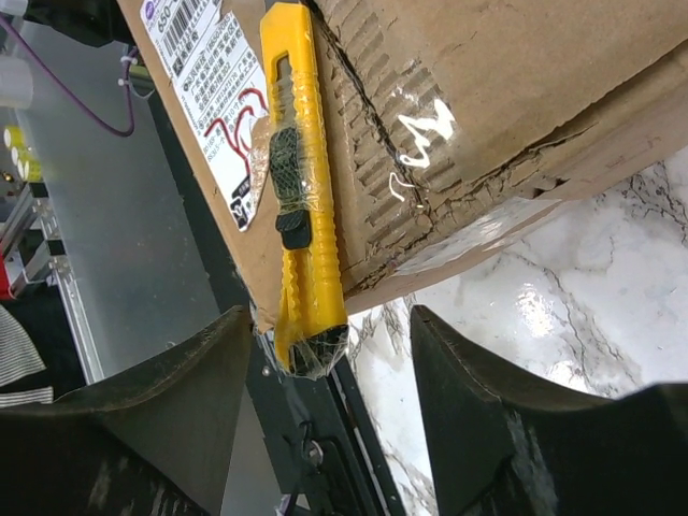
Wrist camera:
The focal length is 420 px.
If someone wants to set a spoon beside the white label at [209, 59] on the side opposite the gripper, which side, right or left, in the camera's view should they use? Answer in JSON.
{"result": "left"}

Would a rightward sideways sweep of the gripper, in the camera's view, be the direction that could clip the white label at [209, 59]? Answer in JSON.
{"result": "no"}

Does the left half of the photo contain less or more of the box at [507, 110] than the right half? Answer in JSON.
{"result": "less"}

